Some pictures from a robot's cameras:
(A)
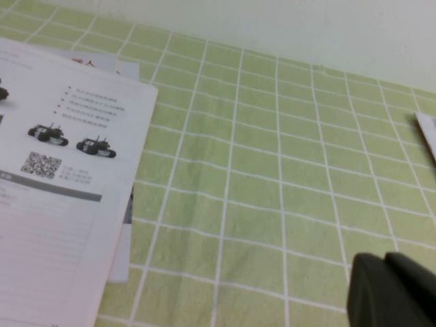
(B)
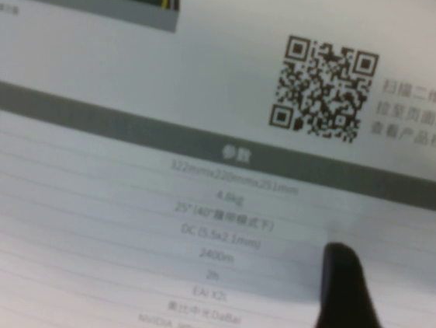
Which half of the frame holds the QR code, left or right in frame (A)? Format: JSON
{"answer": "left"}
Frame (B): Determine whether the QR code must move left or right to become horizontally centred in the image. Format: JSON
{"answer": "left"}
